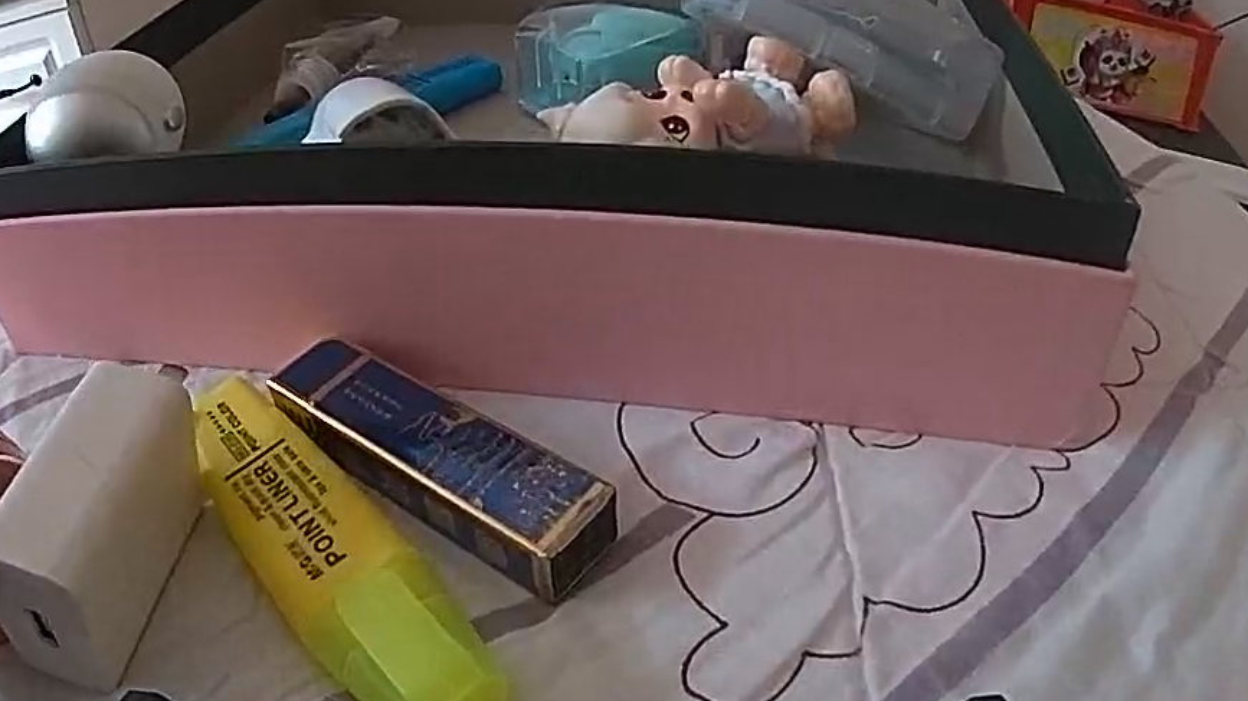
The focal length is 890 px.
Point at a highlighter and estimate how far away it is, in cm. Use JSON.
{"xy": [346, 563], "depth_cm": 14.8}
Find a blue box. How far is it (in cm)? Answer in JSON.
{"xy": [446, 469], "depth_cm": 16.3}
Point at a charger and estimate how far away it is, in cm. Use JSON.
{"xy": [94, 520], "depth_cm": 14.0}
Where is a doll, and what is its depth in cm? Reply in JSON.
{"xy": [698, 102], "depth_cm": 20.2}
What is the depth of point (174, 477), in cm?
16.1
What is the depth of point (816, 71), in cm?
22.5
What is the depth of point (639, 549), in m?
0.162
